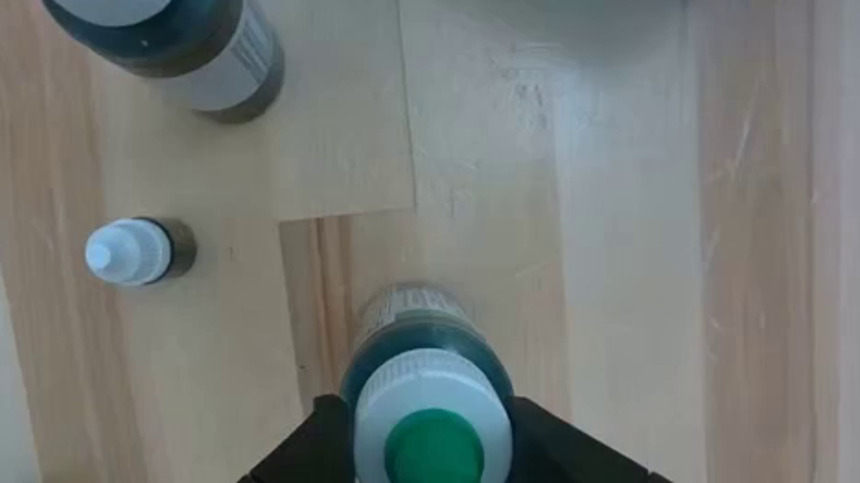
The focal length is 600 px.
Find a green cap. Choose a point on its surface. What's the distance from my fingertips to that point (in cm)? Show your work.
Where the fingertips would meet: pixel (428, 419), depth: about 10.9 cm
Green cap: pixel (431, 448), depth: about 8.9 cm
Forward = object depth - fingertip depth = 8.9 - 10.9 = -2.0 cm
Right of the fingertips: about -0.1 cm
Down from the fingertips: about 0.1 cm
Straight-line distance = sqrt(forward^2 + right^2 + down^2) = sqrt((-2.0)^2 + (-0.1)^2 + 0.1^2) = 2.0 cm
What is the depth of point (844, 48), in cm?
17.9
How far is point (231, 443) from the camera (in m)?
0.20
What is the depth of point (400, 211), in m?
0.19
